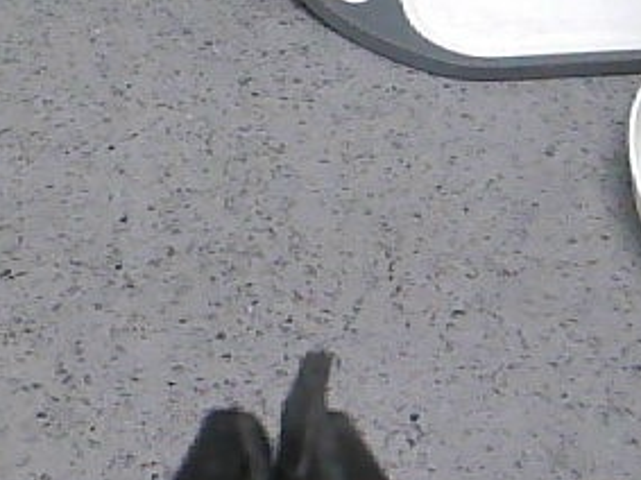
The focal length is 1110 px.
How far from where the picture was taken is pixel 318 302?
0.335 m

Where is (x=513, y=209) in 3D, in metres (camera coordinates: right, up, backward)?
(0.064, 0.010, -0.369)

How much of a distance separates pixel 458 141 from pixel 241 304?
0.349ft

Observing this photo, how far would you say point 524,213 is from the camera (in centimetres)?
36.8

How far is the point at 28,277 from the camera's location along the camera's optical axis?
331 millimetres

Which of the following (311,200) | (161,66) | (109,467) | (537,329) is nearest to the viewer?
(109,467)

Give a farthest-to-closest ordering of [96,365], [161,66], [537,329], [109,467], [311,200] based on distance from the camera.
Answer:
[161,66]
[311,200]
[537,329]
[96,365]
[109,467]

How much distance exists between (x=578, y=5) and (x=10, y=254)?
240 millimetres

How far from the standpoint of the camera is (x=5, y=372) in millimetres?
308

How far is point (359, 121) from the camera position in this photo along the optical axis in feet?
1.284

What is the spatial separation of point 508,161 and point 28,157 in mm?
162

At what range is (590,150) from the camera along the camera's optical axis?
0.392m

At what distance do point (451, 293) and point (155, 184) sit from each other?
102 millimetres

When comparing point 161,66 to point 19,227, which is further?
point 161,66

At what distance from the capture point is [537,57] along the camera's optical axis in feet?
1.355

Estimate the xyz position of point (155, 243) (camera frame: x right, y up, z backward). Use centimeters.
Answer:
(-5.2, -0.1, -34.5)

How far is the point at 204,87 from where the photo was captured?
39.6cm

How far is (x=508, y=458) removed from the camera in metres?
0.306

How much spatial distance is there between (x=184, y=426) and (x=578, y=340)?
0.395 feet

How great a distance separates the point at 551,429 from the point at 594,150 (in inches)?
4.70

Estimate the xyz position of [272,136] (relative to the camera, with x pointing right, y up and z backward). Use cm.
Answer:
(-1.6, 3.6, -38.2)

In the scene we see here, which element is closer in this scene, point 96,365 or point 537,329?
point 96,365

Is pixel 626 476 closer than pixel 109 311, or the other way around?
pixel 626 476
